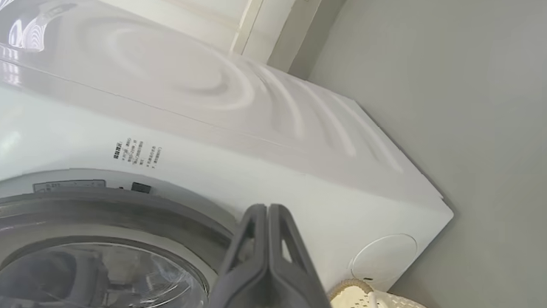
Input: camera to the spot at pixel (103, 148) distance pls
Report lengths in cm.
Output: ~37.9 centimeters
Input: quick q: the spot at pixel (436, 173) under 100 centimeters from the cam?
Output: Yes
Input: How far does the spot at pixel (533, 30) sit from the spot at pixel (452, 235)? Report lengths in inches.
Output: ~12.6 inches
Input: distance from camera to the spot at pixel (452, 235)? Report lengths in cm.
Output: ~56.6 centimeters
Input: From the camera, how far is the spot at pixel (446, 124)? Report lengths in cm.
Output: ~64.4 centimeters
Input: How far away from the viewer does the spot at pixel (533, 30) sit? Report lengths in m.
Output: ~0.550 meters
